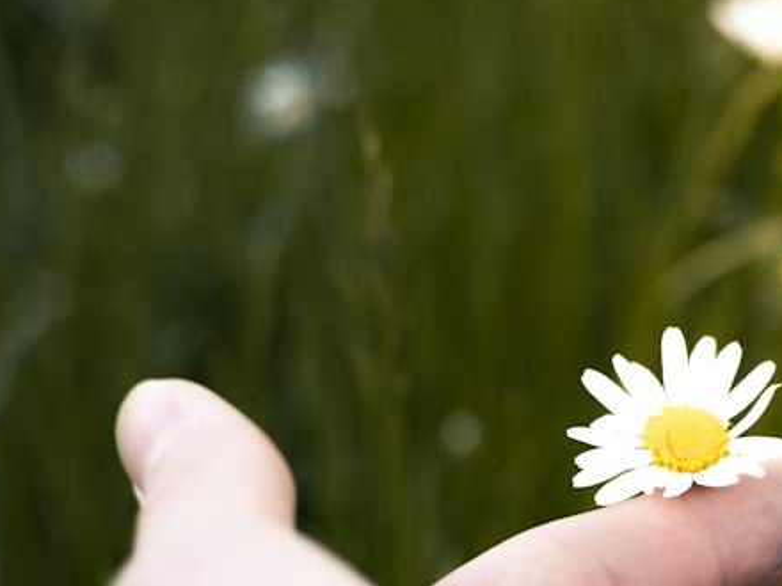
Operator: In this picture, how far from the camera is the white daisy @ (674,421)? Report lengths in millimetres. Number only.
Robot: 302
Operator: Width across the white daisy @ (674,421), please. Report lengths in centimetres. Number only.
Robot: 2.5
